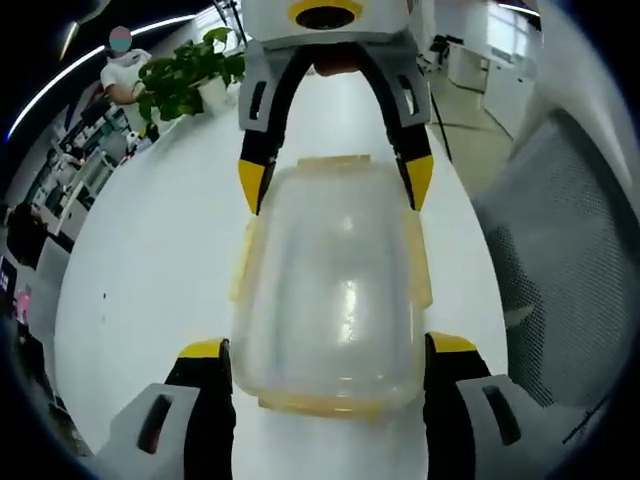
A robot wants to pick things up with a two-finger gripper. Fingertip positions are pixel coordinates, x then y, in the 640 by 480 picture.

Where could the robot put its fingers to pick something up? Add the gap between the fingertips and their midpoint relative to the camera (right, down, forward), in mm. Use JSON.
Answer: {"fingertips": [[410, 301], [441, 295]], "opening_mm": 31, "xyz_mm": [88, 51, 167]}

